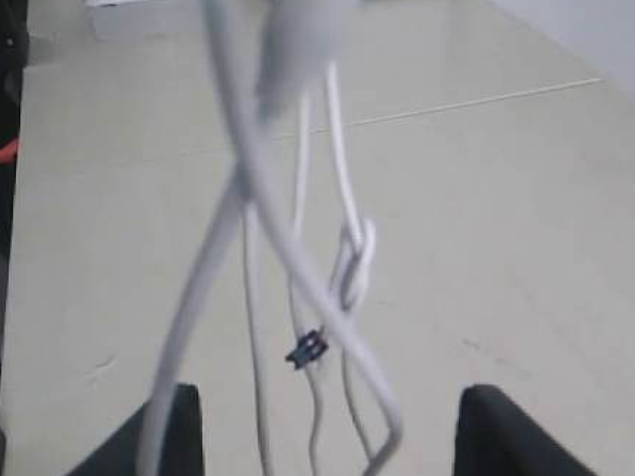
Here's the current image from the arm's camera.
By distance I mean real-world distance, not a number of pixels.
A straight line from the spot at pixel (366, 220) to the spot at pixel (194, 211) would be 17.1 cm long.
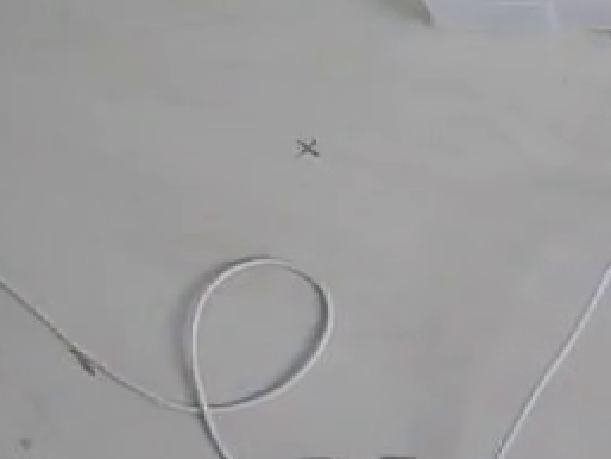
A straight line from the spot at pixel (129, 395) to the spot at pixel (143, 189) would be 7.4 cm long.
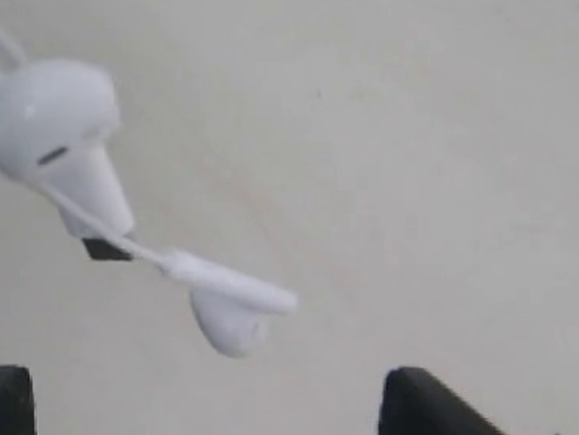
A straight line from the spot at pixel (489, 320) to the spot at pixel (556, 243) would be 3.3 cm long.
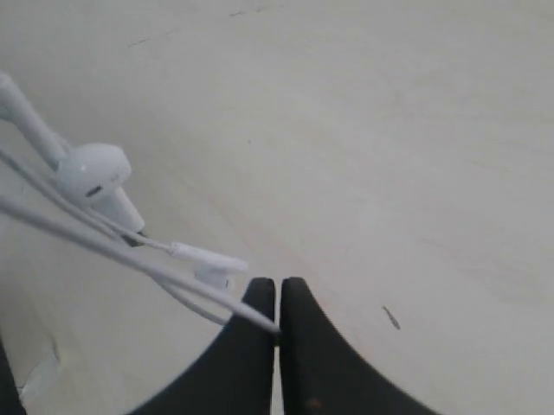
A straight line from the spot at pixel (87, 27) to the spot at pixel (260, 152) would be 32.7 cm long.
